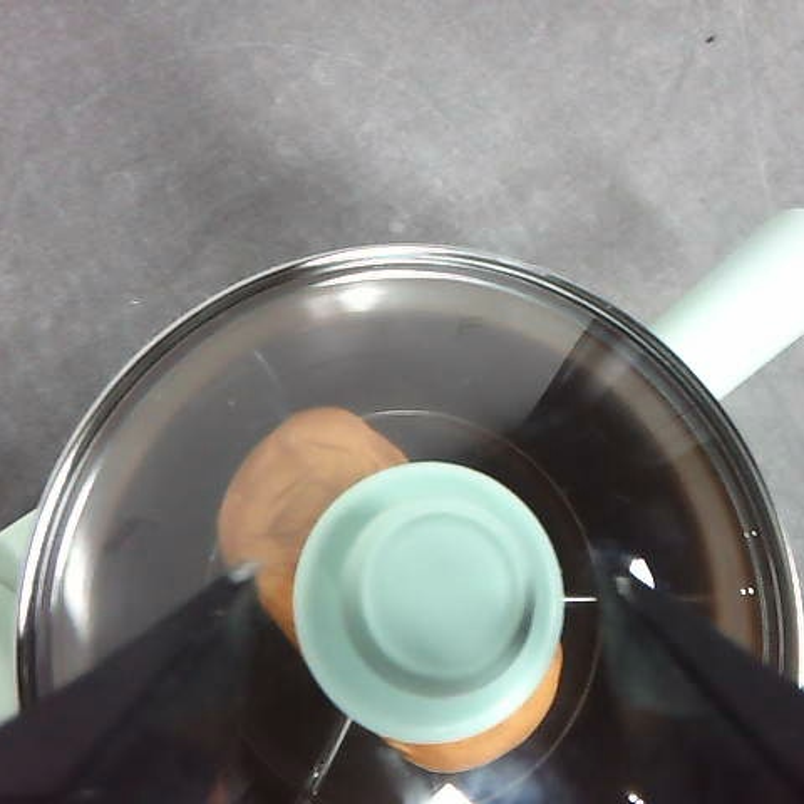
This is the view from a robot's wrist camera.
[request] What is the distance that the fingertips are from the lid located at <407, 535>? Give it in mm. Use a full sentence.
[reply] Measured at the fingertips, my distance to the lid located at <407, 535> is 11 mm.
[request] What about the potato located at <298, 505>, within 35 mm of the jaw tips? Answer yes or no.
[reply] no
